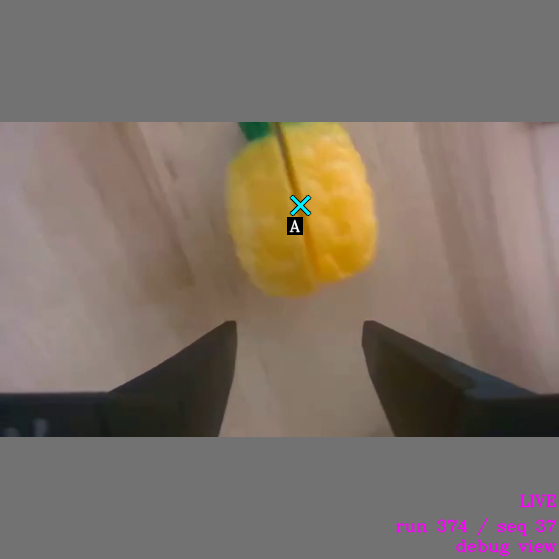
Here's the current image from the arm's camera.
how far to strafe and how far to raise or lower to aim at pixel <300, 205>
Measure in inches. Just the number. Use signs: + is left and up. 0.2, 1.9
